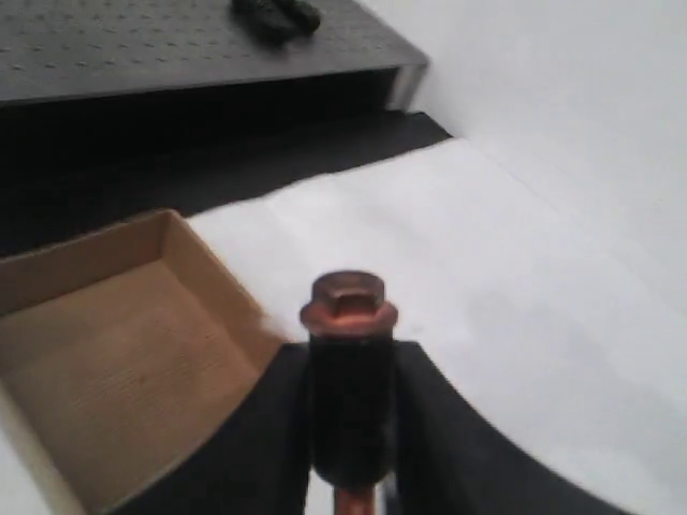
Operator: Camera distance of the sleeve at pixel x=347, y=412?
Robot: The depth is 104 millimeters.
Operator: Depth reading at the bolt at pixel x=347, y=309?
Robot: 104 millimeters, roughly.
Operator: Compute the norm of the vector from the bolt at pixel x=347, y=309 to pixel x=656, y=121.
Robot: ~567 millimeters
Operator: Depth of pixel x=656, y=121 from the viewer?
Robot: Somewhere near 552 millimeters.
Operator: What's the additional depth of pixel x=640, y=412 compared with pixel x=179, y=437?
Robot: About 166 millimeters further away.
